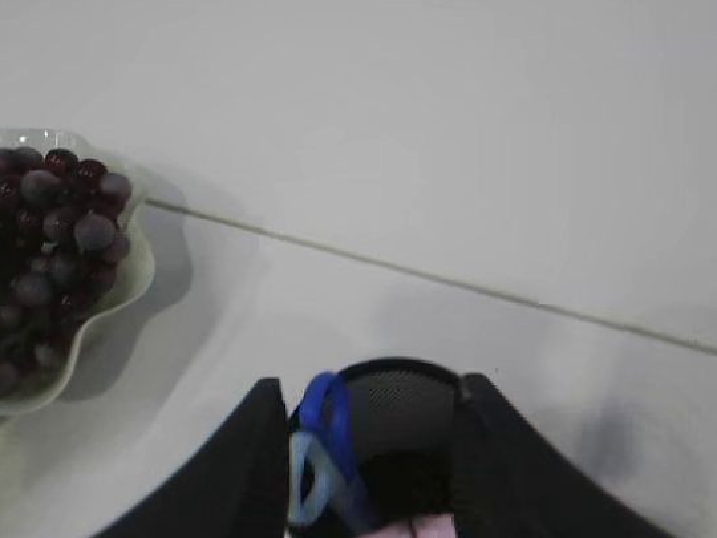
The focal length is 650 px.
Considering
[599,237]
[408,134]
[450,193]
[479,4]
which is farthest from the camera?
[479,4]

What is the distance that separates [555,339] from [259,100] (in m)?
0.289

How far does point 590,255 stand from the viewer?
1.263ft

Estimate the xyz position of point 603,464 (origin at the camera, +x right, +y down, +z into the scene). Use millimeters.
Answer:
(118, 94, 316)

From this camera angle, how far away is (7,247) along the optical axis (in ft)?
1.154

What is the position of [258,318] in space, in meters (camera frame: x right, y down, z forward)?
(-0.059, 0.029, 0.385)

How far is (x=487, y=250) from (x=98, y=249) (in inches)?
8.64

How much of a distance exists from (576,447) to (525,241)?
128mm

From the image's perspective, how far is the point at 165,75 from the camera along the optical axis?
1.754 ft

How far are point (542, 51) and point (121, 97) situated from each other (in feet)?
1.094

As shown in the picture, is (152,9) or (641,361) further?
(152,9)

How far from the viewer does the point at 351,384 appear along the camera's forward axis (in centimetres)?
24.7

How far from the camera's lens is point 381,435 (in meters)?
0.292

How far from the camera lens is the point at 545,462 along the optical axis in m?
0.086

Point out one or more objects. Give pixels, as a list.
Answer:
- blue scissors handles [318, 450]

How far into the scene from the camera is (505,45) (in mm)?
513

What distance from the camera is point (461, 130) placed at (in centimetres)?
45.9

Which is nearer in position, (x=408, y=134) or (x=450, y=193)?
(x=450, y=193)
